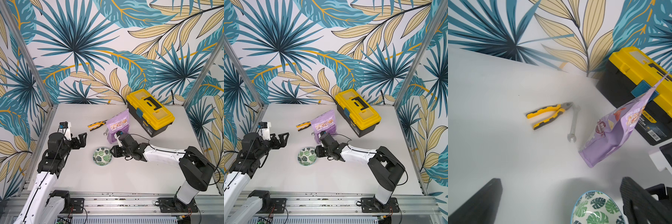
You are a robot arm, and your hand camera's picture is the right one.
Right now, the steel wrench @ column 573, row 123 is 0.323 m from the gripper tips.
